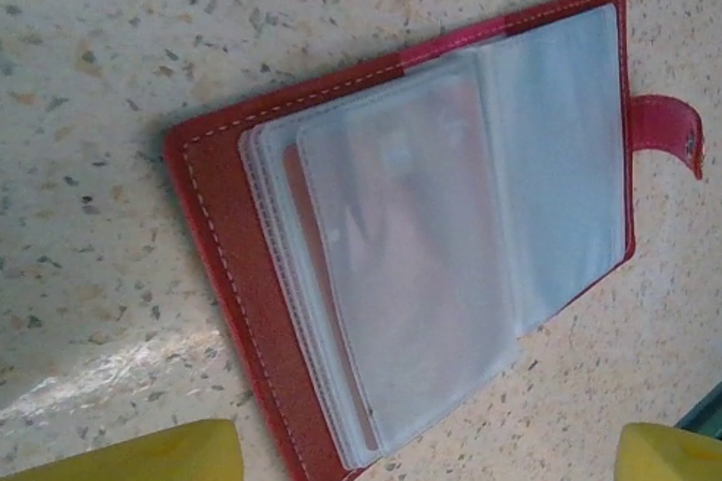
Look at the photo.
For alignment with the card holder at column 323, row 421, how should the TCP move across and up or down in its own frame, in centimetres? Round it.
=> left: 3 centimetres; down: 3 centimetres
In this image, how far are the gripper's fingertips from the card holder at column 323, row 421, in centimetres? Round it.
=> 6 centimetres
